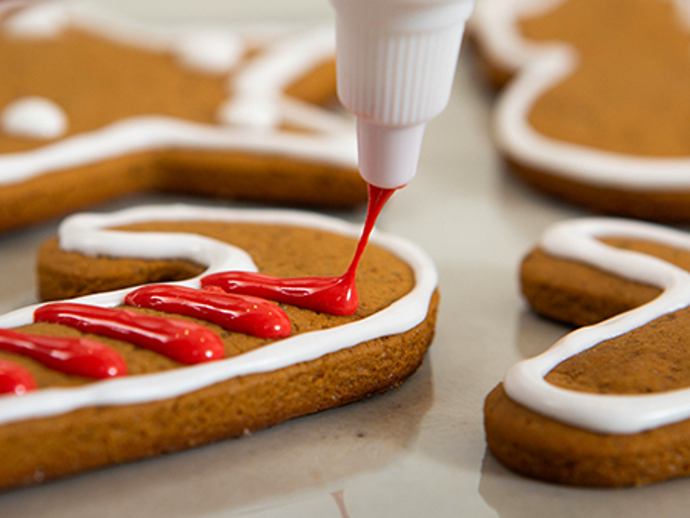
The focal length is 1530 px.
The length of the white icing dot located at [34, 119] is about 12 mm.
The depth of the white icing dot located at [34, 119] is 267 mm.
